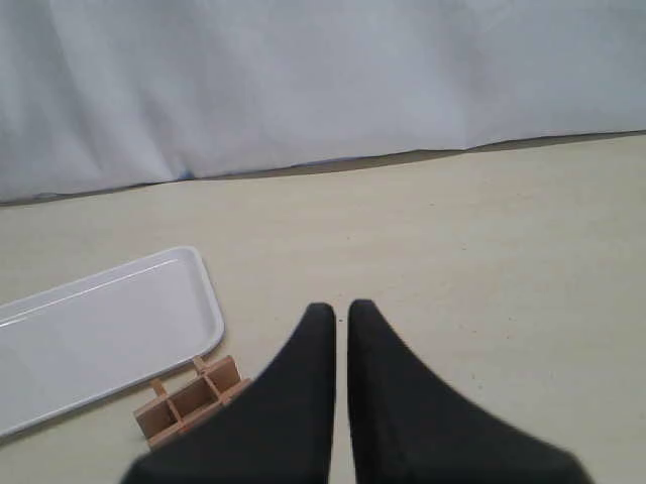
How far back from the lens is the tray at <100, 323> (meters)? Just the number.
0.481

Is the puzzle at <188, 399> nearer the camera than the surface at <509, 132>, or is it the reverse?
puzzle at <188, 399>

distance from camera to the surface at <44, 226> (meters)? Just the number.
0.702

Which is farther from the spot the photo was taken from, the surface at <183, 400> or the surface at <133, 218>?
surface at <133, 218>

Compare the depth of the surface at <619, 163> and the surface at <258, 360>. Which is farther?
surface at <619, 163>

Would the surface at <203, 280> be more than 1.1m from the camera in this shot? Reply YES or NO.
NO

